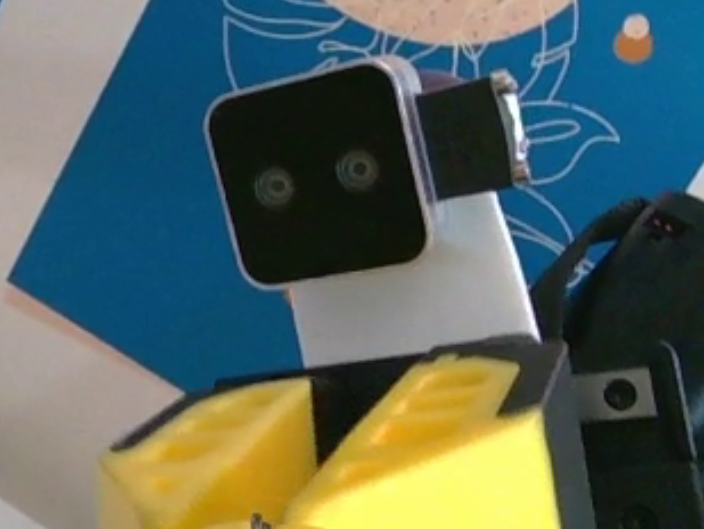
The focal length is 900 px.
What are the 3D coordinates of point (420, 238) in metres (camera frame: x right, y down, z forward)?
(0.013, -0.005, 0.181)

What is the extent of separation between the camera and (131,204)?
0.70 meters

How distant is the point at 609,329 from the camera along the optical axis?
0.24m

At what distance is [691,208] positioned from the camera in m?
0.26

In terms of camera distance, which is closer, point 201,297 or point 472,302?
point 472,302

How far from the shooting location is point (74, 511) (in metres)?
0.74

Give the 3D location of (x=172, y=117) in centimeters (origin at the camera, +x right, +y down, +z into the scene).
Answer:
(-14.2, -11.6, 69.2)

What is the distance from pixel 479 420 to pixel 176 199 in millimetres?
603

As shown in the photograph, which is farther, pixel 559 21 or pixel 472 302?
pixel 559 21

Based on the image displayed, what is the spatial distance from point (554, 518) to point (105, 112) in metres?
0.64

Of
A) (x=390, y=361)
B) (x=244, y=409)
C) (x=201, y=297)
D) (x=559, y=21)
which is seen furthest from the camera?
(x=201, y=297)

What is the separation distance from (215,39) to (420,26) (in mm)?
156

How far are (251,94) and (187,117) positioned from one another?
52.7 cm

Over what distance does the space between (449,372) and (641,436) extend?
4.8cm

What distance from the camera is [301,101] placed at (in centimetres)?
18.0

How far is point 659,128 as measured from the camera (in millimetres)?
662

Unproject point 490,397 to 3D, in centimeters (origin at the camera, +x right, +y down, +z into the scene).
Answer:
(2.0, 1.9, 13.3)

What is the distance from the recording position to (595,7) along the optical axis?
0.66m

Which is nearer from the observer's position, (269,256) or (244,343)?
(269,256)

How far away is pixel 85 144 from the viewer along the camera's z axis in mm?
701

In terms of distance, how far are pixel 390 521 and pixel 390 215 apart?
88mm

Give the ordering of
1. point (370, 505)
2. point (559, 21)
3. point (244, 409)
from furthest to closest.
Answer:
point (559, 21)
point (244, 409)
point (370, 505)

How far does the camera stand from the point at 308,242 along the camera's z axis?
18.6 cm
